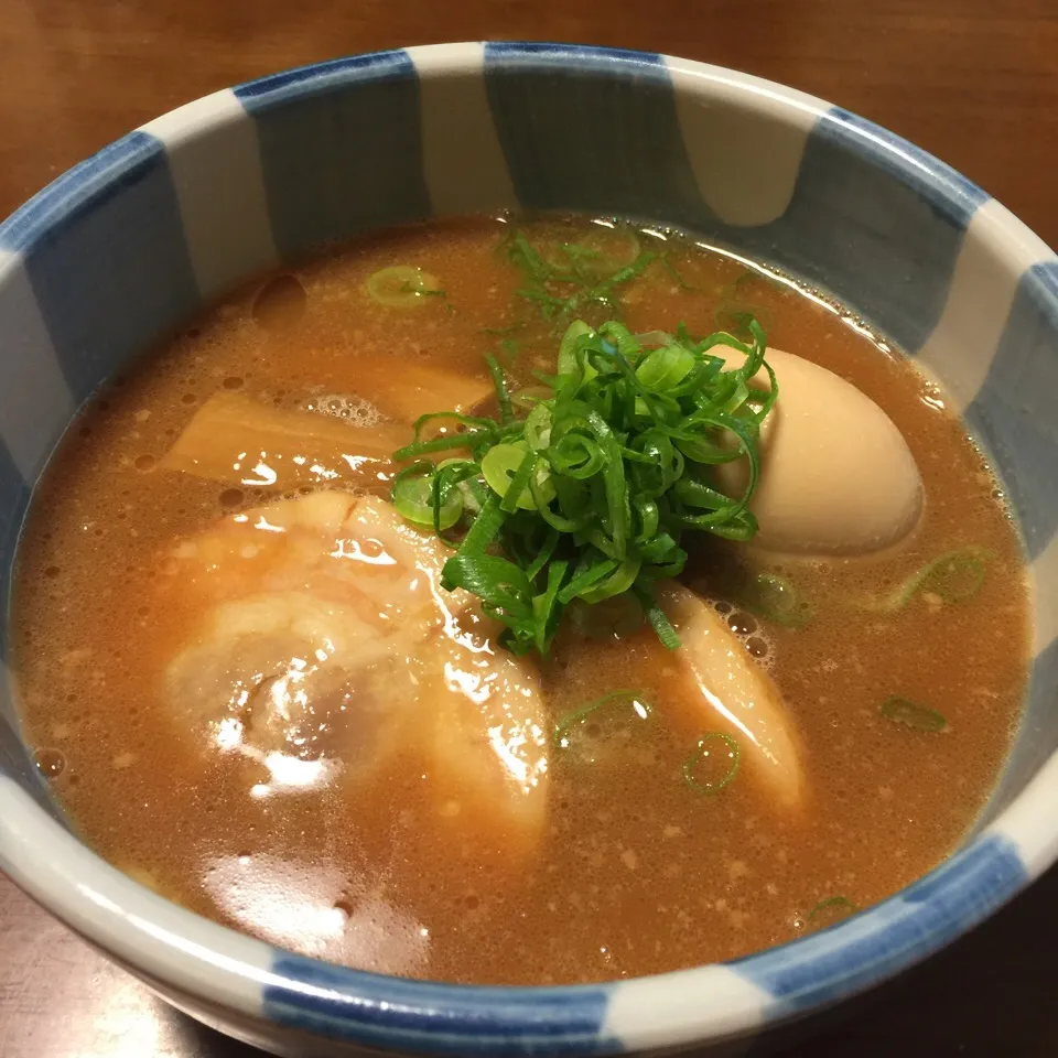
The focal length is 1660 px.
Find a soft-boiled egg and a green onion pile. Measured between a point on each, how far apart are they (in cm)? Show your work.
Soft-boiled egg: pixel (828, 467), depth ≈ 29.3 cm
Green onion pile: pixel (591, 475), depth ≈ 27.7 cm
Difference in the image plane ≈ 4.2 cm
Depth difference = 29.3 − 27.7 = 1.6 cm
Straight-line distance = √(difference in the image plane² + depth difference²) = √(4.2² + 1.6²) = 4.5 cm
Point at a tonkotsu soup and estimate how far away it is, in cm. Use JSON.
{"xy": [520, 612], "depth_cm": 27.7}
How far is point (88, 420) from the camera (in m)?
0.313
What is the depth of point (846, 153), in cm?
31.2
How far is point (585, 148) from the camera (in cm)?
33.9
